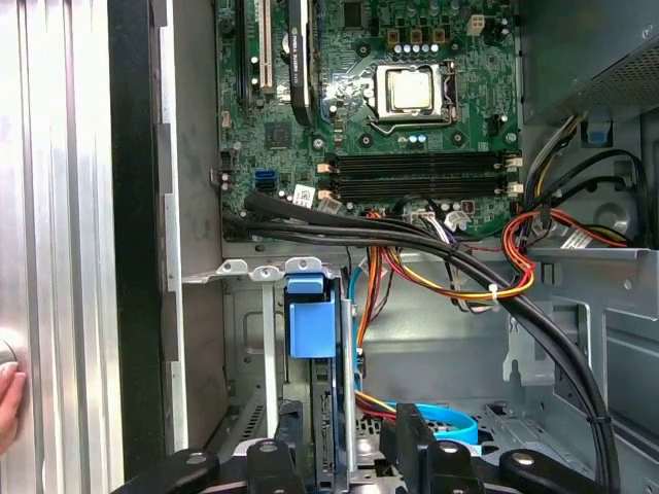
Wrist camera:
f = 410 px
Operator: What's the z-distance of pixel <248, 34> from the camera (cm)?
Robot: Seen from the camera, pixel <248, 34> lies at a depth of 32.8 centimeters.
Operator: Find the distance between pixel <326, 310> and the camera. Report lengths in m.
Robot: Looking through the camera, pixel <326, 310> is about 0.193 meters away.
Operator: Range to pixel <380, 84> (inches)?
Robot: From where the picture was taken, pixel <380, 84> is about 12.9 inches away.
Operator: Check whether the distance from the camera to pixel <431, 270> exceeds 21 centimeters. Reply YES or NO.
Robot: YES.
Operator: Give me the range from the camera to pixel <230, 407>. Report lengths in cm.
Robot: Pixel <230, 407> lies at roughly 34.6 centimeters from the camera.
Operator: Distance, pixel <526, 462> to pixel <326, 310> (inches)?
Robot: The vector from pixel <526, 462> to pixel <326, 310> has a length of 4.2 inches.
